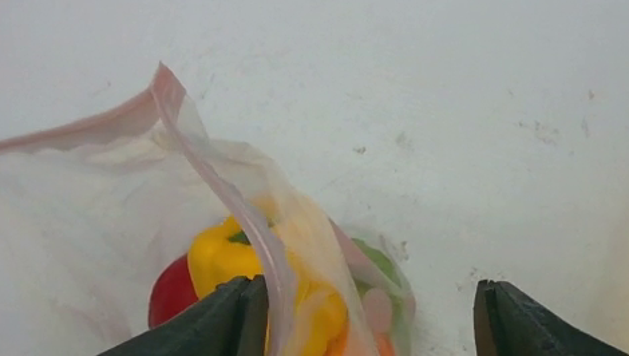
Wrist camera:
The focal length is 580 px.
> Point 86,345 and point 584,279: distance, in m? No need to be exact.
approx. 0.40 m
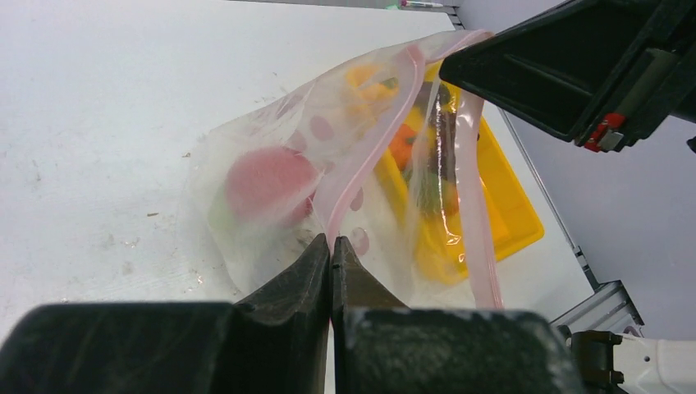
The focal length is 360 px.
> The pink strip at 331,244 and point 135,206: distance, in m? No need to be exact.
approx. 0.39 m
